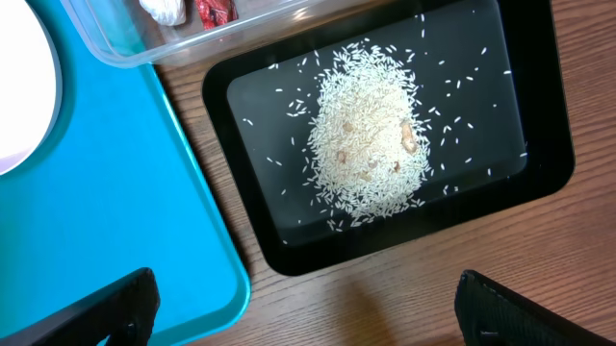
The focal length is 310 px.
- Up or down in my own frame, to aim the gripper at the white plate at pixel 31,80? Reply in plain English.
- In gripper coordinates, pointing straight at the white plate at pixel 31,80 requires the gripper to move up.
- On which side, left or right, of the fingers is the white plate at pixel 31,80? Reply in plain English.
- In the photo, the white plate at pixel 31,80 is found to the left of the gripper.
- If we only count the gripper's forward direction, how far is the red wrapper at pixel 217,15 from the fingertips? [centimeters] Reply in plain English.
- The remaining forward travel before the fingers are even with the red wrapper at pixel 217,15 is 20.6 cm.
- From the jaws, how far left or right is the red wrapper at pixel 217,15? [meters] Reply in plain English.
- The horizontal offset in the image from the tool tip to the red wrapper at pixel 217,15 is 0.072 m left.
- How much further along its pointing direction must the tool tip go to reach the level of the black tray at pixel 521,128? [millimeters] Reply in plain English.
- Only counting the approach direction, the black tray at pixel 521,128 is forward of the fingertip plane by 207 mm.
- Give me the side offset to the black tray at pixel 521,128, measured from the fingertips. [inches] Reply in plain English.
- The lateral offset of the black tray at pixel 521,128 from the gripper fingertips is 7.8 in right.
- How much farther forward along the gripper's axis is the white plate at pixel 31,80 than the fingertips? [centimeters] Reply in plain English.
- Depth-wise, along the approach, the white plate at pixel 31,80 lies in front of the fingers by 19.7 cm.
